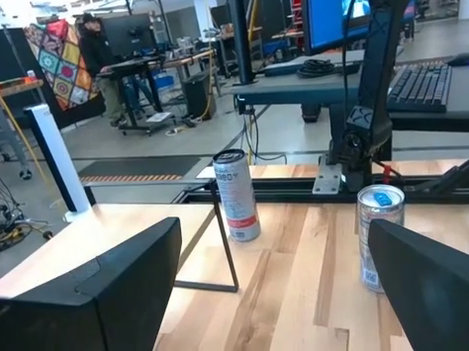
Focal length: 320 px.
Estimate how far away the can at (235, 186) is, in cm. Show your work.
True size ≈ 16.2 cm
Endpoints: (227, 149), (247, 240)
Size in the image = √((247 - 227)² + (240 - 149)²) = 93 px
Depth = focal length × true size / size in the image = 320 × 16.2 / 93 = 55.7 cm
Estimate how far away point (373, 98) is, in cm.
50.9
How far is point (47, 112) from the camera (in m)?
2.342
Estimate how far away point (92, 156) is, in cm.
391.4
